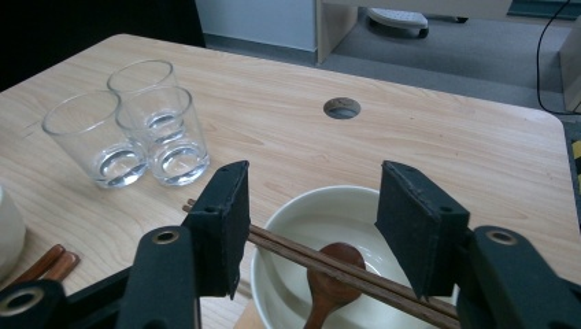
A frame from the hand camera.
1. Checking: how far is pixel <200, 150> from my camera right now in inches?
Roughly 12.6 inches from the viewpoint.
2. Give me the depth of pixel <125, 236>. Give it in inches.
Somewhere near 11.3 inches.
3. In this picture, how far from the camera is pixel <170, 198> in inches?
Maybe 12.4 inches.
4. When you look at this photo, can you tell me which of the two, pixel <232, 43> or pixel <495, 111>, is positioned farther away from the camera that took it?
Pixel <232, 43> is the more distant one.
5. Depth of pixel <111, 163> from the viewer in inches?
12.3 inches, roughly.
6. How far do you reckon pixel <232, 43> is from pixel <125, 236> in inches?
It comes to 66.6 inches.
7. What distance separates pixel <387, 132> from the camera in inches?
Looks like 14.2 inches.
